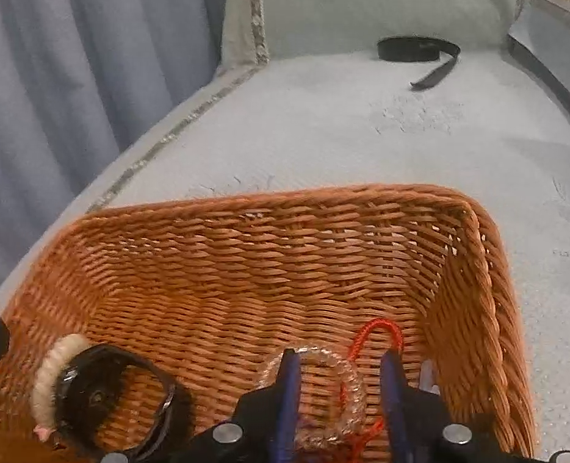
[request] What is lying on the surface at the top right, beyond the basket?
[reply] It is a black strap curled into a loop, with one end sticking out.
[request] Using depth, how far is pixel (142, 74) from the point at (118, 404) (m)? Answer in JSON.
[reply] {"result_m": 0.726}
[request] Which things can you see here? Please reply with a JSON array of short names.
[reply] ["woven basket", "black strap", "black round band", "cream twisted band", "beaded bracelet", "red cord", "gripper fingers", "blue-grey curtain"]
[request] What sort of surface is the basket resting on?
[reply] A pale grey fabric-covered surface
